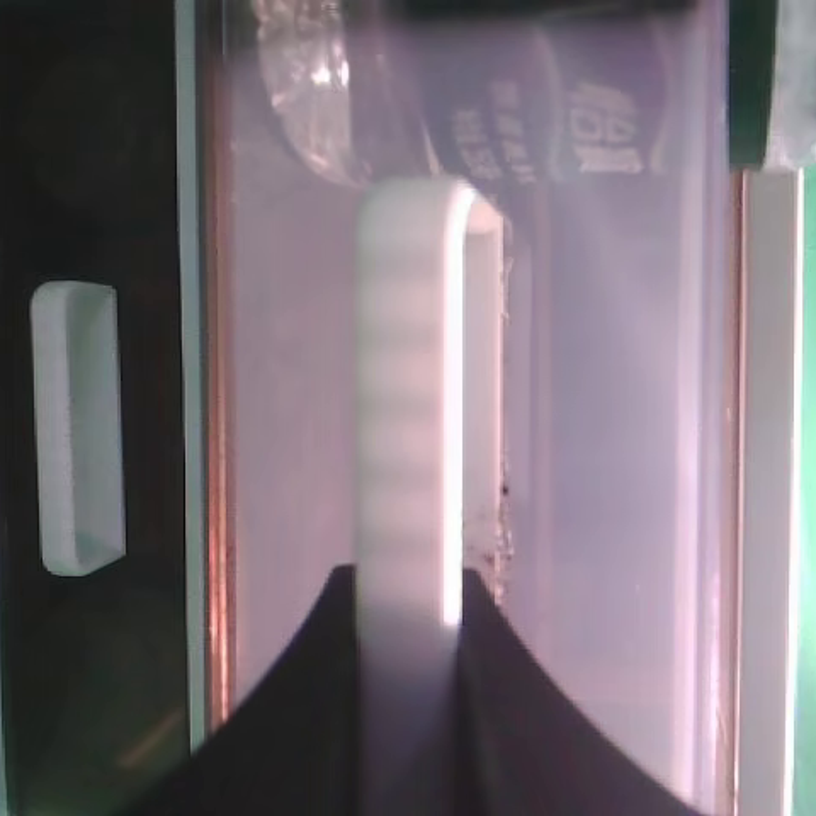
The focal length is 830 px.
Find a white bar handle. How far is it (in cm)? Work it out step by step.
Pixel: (75, 352)
Edge pixels: (72, 283), (84, 575)
Size in pixels = √((84 − 72)² + (575 − 283)²) = 292 px
Physical size ≈ 10.0 cm
Distance from the camera = focal length × physical size / size in pixels = 830 × 10.0 / 292 = 28.4 cm
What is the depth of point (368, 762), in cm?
9.6
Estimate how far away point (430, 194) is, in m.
0.095
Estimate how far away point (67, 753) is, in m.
0.316
